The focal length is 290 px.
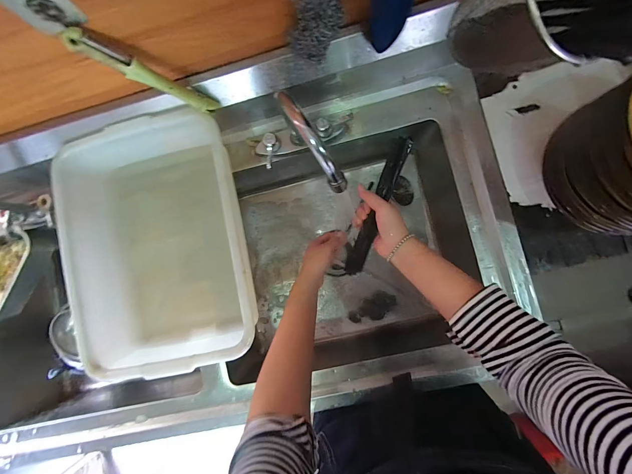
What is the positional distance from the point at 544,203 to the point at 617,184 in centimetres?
14.2

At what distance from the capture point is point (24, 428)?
584mm

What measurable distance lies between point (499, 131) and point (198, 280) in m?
0.621

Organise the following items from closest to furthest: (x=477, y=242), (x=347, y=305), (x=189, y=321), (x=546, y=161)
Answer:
(x=546, y=161), (x=477, y=242), (x=189, y=321), (x=347, y=305)

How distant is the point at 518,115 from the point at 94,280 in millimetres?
795

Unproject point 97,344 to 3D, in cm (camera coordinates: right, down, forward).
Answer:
(-37.7, 18.6, 50.5)

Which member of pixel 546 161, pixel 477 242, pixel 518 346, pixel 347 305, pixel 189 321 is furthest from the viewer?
pixel 347 305

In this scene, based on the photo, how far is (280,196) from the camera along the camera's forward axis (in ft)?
2.442

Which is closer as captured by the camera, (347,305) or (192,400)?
(192,400)

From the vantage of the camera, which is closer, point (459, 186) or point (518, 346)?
point (518, 346)

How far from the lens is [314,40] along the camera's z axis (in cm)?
38.1

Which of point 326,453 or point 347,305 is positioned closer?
point 326,453

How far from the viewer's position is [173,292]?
0.570 meters

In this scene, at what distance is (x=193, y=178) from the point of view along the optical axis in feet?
1.919

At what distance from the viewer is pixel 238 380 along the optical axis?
56.2 cm

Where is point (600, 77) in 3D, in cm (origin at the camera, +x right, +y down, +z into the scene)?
(46.7, -26.1, 48.1)

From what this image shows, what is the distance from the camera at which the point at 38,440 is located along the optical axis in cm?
59.4

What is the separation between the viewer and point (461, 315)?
0.380m

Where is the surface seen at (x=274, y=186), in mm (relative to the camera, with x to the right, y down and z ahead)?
(-106, -128, 738)

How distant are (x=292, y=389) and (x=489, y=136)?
0.519m

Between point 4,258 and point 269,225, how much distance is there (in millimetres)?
549

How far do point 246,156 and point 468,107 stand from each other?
0.418 m

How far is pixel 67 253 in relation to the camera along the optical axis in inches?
18.84
